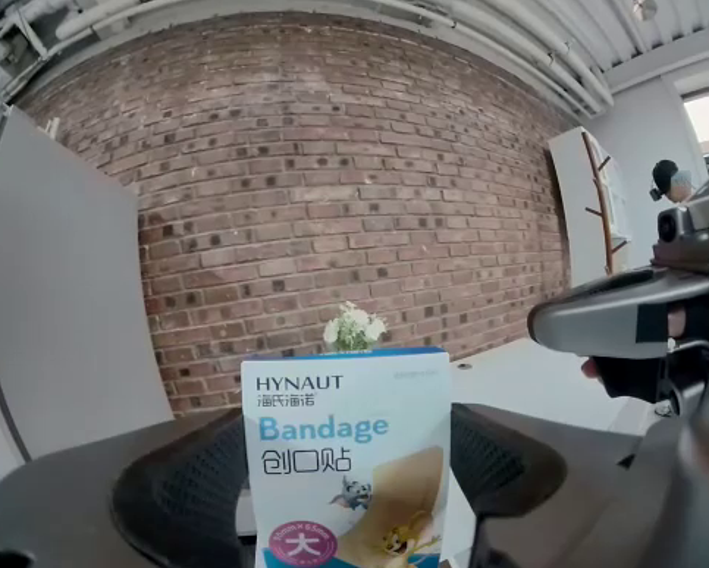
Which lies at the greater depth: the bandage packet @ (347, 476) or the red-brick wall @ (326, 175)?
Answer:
the red-brick wall
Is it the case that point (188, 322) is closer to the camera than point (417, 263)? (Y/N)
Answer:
Y
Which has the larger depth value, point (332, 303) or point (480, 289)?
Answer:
point (480, 289)
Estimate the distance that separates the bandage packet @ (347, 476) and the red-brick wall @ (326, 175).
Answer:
about 0.817m
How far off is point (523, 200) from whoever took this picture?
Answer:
about 1.034m
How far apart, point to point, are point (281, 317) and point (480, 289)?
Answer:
about 0.848m
